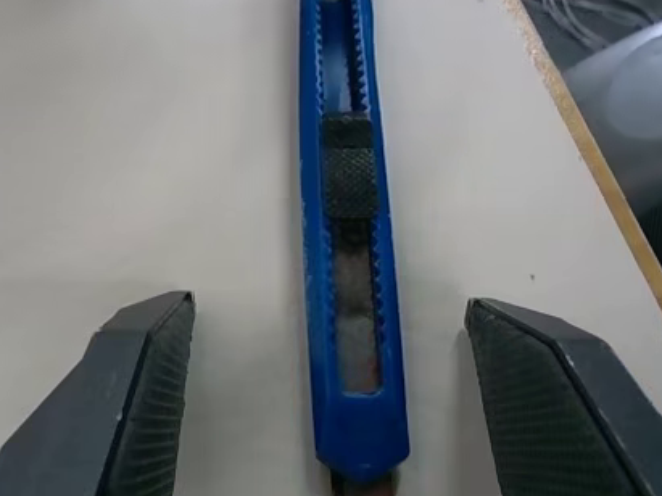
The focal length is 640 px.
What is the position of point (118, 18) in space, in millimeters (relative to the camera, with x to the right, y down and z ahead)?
(-50, -54, 147)

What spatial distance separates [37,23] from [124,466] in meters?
0.121

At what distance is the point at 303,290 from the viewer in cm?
11.3

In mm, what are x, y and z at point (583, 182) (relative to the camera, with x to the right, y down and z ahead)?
(50, -13, 132)

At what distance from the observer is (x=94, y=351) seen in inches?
3.00

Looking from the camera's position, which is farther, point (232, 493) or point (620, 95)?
point (620, 95)

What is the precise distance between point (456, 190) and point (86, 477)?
0.089 m

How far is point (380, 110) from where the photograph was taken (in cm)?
13.4

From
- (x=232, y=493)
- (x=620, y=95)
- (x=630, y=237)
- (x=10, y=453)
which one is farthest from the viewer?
(x=620, y=95)

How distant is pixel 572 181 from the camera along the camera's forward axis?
0.132m

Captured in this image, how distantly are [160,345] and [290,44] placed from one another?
0.273ft

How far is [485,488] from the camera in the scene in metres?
0.098

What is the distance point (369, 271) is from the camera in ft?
0.372

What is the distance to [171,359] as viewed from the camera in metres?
0.092

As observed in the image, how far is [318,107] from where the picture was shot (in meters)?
0.126

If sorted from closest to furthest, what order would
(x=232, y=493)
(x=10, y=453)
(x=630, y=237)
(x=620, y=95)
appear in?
(x=10, y=453) < (x=232, y=493) < (x=630, y=237) < (x=620, y=95)

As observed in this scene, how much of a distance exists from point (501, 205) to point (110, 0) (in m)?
0.102

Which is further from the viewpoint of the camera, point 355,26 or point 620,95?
point 620,95

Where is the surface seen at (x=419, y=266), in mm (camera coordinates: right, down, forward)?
(16, 3, 117)

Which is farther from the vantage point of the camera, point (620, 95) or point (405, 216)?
point (620, 95)

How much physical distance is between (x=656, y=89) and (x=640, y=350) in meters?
0.256

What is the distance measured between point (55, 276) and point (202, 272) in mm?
26

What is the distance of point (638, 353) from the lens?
0.111m
